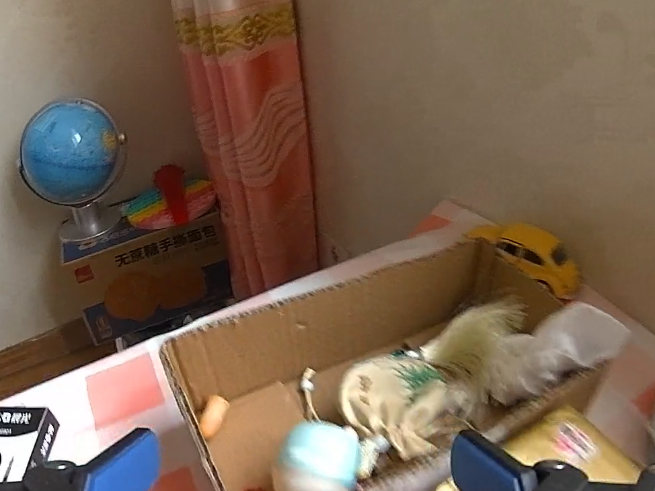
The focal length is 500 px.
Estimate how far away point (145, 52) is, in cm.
94.2
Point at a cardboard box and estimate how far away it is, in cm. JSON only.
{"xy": [245, 336], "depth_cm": 30.2}
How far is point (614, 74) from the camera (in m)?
0.29
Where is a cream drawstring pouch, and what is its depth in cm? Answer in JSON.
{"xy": [393, 397], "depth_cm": 29.2}
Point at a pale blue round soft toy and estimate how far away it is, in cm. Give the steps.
Pixel: (319, 464)
Opposite edges: (275, 460), (357, 478)
Apparent size = √((357 − 275)² + (478 − 460)²) = 84 px
True size ≈ 4.1 cm
Depth = focal length × true size ÷ apparent size = 500 × 4.1 ÷ 84 = 24.4 cm
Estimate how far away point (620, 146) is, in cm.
31.8
